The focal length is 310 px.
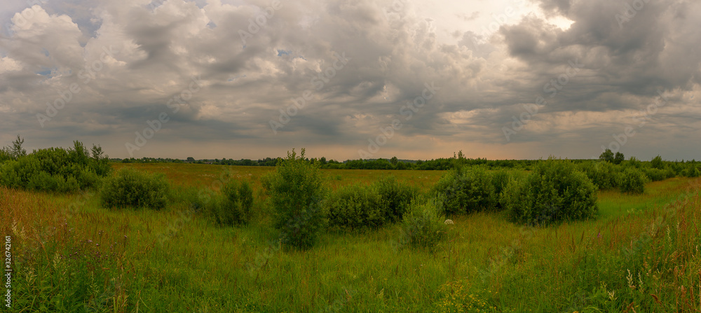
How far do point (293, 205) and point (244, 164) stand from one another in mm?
65846

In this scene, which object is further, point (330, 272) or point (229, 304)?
point (330, 272)

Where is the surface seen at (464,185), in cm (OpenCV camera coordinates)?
(493, 128, 1327)

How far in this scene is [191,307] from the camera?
485 centimetres

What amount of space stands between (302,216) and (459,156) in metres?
8.46

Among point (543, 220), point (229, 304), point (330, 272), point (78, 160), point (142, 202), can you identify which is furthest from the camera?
point (78, 160)

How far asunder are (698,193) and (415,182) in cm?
939

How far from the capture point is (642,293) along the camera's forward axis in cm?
404

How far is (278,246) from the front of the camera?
846 cm

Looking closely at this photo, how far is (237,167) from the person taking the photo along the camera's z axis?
169ft

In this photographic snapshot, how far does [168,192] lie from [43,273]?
11188 millimetres

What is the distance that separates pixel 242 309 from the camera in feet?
15.6

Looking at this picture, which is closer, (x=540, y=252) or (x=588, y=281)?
(x=588, y=281)

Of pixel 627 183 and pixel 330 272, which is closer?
pixel 330 272

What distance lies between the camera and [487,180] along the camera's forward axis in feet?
44.9

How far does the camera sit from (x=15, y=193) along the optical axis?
1130 cm

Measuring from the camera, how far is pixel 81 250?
17.1 ft

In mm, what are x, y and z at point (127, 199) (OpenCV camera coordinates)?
(-9145, 1757, 12586)

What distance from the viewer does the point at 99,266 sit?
511 centimetres

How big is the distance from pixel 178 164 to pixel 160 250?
5797 centimetres

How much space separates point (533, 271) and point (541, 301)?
3.49ft

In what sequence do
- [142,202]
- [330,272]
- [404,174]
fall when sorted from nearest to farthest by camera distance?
[330,272] < [142,202] < [404,174]

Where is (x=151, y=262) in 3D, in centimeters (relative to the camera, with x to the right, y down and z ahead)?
(-406, 218, 625)
